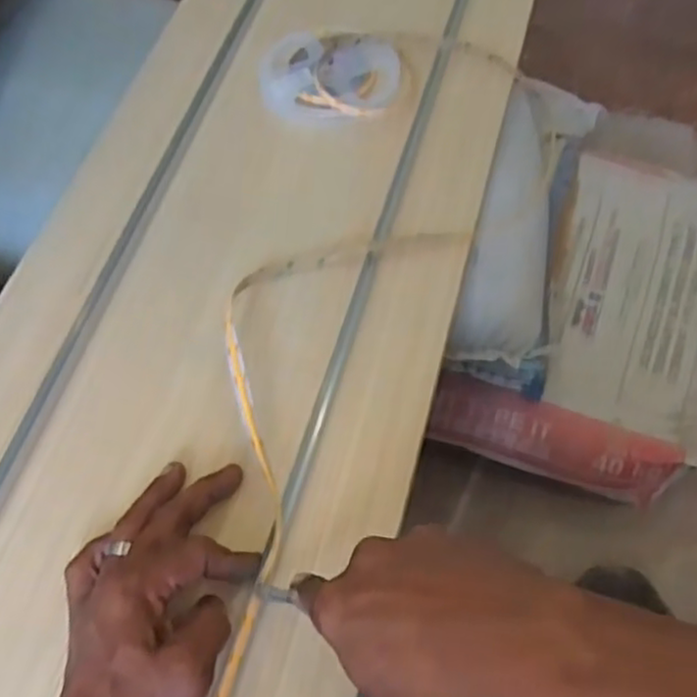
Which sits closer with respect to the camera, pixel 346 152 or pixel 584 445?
pixel 346 152

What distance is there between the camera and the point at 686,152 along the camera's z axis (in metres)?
0.976

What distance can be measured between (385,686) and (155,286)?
14.24 inches

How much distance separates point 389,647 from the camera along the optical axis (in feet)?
0.916

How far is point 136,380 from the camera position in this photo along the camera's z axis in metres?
0.509

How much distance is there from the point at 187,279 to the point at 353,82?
236mm

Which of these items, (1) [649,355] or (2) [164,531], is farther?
(1) [649,355]

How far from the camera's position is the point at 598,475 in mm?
671

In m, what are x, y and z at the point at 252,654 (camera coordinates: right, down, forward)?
(-0.055, 0.176, 0.406)

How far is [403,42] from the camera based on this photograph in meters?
0.651

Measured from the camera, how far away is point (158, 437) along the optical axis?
19.25 inches

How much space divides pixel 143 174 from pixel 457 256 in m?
0.267

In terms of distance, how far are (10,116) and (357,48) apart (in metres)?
0.336

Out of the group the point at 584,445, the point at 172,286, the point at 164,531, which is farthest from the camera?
the point at 584,445

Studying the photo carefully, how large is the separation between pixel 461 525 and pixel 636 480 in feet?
0.590

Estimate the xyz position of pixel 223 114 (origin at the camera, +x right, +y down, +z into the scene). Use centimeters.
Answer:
(-10.8, -20.2, 62.4)

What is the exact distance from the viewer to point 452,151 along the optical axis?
0.600m

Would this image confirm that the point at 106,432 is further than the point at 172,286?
No

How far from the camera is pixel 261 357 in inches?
20.23

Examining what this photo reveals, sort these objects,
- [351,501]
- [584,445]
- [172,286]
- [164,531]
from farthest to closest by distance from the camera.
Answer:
1. [584,445]
2. [172,286]
3. [351,501]
4. [164,531]

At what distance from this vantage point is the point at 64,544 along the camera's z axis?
452 millimetres

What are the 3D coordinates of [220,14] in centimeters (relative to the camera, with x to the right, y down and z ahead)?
(-12.3, -32.0, 69.4)

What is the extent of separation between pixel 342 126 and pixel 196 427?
28.2 cm
